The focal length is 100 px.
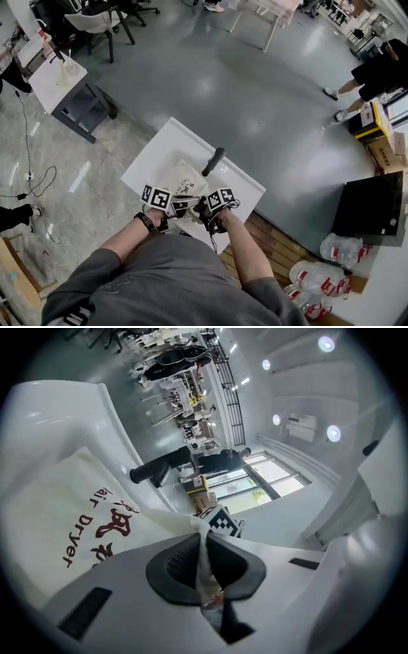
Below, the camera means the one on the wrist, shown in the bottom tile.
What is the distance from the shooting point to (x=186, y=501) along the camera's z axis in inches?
83.47

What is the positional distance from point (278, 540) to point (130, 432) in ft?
10.508

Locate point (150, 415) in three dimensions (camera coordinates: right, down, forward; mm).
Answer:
(-932, -1293, 1354)

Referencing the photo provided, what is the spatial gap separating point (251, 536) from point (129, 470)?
8.128 ft

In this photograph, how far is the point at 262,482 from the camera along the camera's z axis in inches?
128.26

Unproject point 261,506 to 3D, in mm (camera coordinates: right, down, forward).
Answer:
(1628, 510, 2350)

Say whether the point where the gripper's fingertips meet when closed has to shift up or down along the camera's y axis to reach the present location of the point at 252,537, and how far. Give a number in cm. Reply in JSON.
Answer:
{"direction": "down", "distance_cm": 109.6}

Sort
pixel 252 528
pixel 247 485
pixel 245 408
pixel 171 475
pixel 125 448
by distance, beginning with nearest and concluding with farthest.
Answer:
1. pixel 125 448
2. pixel 171 475
3. pixel 252 528
4. pixel 247 485
5. pixel 245 408

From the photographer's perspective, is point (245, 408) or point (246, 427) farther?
point (246, 427)

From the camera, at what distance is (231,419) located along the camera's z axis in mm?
4710

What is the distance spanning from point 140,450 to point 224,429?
5.227 metres

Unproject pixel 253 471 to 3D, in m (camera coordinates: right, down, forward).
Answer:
(2.240, -0.693, 3.869)

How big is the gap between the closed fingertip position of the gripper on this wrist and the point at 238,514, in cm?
257.6

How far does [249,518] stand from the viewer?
2236 millimetres

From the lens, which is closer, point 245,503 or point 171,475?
point 171,475

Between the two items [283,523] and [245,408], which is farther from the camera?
[245,408]

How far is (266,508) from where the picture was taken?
2.235 metres

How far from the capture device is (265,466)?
13.323ft

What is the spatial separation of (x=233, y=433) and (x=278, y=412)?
2922mm

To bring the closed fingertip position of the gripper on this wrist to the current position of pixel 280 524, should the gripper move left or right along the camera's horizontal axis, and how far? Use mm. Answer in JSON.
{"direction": "right", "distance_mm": 1887}

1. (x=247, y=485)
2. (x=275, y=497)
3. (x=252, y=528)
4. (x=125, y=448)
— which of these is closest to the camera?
(x=125, y=448)

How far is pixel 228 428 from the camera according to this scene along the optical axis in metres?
4.841

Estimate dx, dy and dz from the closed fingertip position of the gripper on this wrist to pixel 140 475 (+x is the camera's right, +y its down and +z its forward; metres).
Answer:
(-0.168, -0.083, 0.115)

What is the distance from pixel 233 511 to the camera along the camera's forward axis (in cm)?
294.4

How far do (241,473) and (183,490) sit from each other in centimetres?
302.5

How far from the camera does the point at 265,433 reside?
4991 mm

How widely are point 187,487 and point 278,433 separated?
592.2cm
